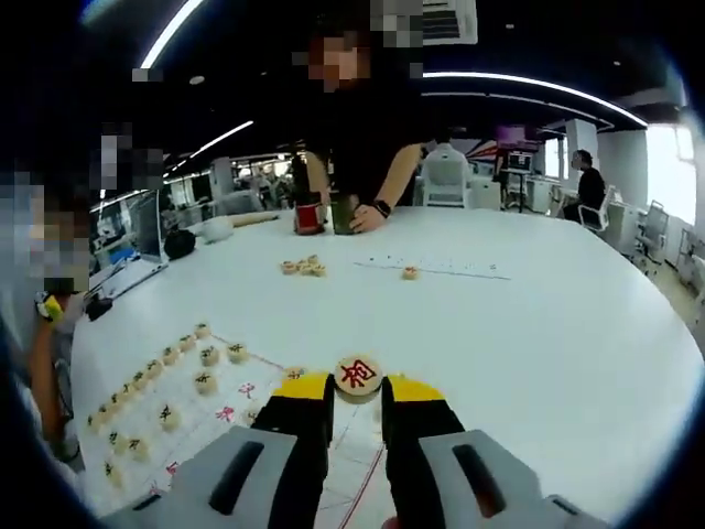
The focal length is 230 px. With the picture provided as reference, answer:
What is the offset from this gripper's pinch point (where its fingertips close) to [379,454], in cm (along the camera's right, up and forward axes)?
(0.5, -8.2, 0.2)

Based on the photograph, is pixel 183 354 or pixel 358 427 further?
pixel 183 354

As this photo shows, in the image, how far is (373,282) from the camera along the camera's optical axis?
1.242ft

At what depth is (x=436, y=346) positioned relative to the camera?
229 millimetres

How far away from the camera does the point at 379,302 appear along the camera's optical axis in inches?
12.67

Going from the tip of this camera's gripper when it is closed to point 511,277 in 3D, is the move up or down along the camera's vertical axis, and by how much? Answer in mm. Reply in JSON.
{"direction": "up", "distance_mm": 38}

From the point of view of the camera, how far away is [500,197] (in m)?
2.497

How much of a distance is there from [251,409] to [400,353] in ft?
0.523

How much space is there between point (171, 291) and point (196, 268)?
5.39 inches

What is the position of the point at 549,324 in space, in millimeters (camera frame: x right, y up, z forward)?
(247, -74, 217)

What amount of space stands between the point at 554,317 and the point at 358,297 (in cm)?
28.9

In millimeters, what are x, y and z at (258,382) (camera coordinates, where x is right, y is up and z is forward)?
(-100, -118, 202)

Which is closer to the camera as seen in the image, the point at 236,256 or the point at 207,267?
the point at 207,267

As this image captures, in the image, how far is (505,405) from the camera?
14.4 cm

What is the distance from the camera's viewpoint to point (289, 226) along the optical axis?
2.764 feet

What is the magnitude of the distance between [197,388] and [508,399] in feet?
1.002

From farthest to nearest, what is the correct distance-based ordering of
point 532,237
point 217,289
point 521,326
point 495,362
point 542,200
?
1. point 542,200
2. point 532,237
3. point 217,289
4. point 521,326
5. point 495,362

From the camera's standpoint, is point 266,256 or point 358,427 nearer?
point 358,427

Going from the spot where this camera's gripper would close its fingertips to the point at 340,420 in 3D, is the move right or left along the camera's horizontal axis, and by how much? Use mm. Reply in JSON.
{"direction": "left", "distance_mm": 24}

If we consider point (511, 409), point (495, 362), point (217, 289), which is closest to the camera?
point (511, 409)

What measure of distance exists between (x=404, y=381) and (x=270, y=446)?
0.065 meters

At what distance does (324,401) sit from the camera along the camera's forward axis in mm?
79

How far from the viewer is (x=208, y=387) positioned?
183 mm

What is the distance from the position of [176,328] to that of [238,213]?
4.777 ft

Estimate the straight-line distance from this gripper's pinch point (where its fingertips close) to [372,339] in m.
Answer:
0.128

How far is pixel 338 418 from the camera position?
0.538ft

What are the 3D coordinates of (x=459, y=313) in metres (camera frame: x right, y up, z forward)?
(0.133, -0.060, 0.276)
